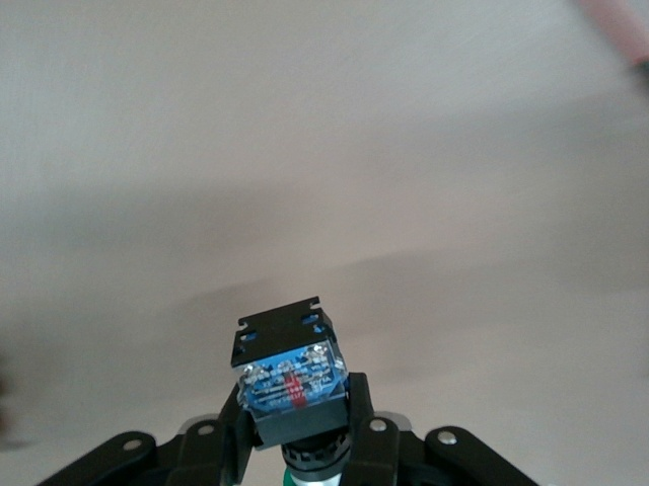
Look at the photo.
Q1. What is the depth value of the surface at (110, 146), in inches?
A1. Maybe 7.2 inches.

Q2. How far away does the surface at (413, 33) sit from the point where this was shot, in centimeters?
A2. 18.0 centimeters or so.

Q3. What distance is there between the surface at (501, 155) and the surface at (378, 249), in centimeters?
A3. 8.0 centimeters or so.

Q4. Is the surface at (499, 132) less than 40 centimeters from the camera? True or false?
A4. true

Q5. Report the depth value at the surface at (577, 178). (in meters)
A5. Looks like 0.209 meters.

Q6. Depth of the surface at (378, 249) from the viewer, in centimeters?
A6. About 21.2 centimeters from the camera.

